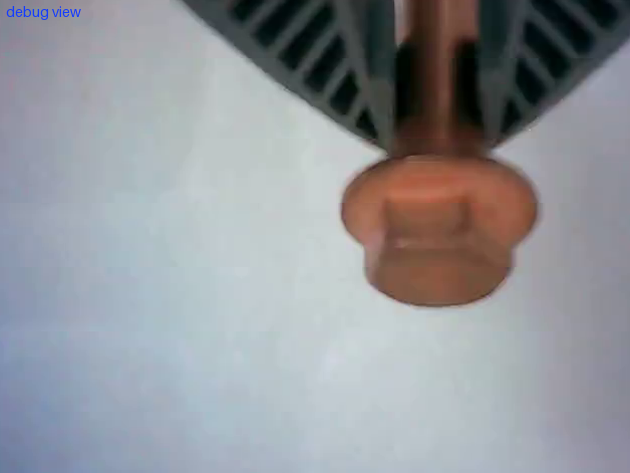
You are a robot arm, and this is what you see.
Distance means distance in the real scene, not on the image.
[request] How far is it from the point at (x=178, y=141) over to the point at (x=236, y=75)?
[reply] The distance is about 34 mm.
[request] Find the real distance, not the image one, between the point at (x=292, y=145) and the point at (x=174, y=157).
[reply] 46 mm or so.
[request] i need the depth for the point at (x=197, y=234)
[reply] Depth: 182 mm.
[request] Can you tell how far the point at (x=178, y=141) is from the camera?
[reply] I'd say 176 mm.
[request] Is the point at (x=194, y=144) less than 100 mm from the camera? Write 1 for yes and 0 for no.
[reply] 0
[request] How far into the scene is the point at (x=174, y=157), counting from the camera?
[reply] Roughly 177 mm from the viewpoint.
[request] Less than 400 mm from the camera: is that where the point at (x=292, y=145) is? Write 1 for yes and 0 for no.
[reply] 1
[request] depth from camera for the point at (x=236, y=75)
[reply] It's roughly 169 mm from the lens.
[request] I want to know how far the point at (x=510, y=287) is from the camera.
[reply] I'd estimate 176 mm.
